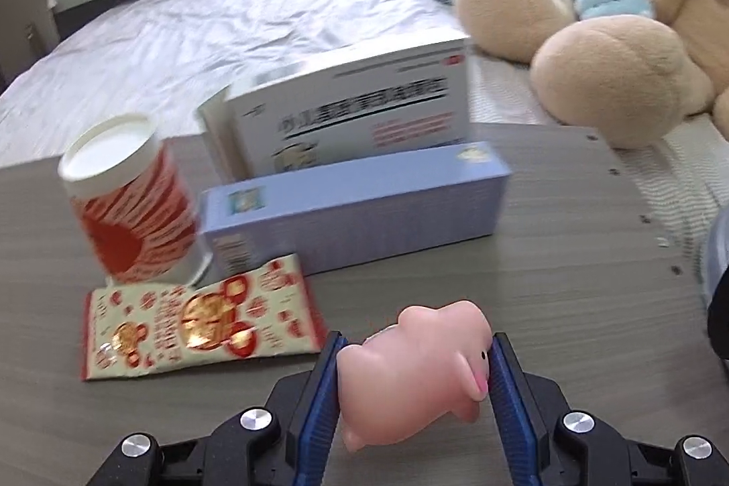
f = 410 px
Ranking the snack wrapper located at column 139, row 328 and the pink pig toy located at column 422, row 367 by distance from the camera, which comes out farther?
The snack wrapper is farther.
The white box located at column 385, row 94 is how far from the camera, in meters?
The depth is 0.196 meters.
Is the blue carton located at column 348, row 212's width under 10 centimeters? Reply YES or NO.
YES.
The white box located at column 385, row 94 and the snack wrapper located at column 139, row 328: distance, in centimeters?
Roughly 16.6 centimeters in a straight line.
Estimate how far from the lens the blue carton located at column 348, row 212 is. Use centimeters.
It's 18.4 centimeters away.
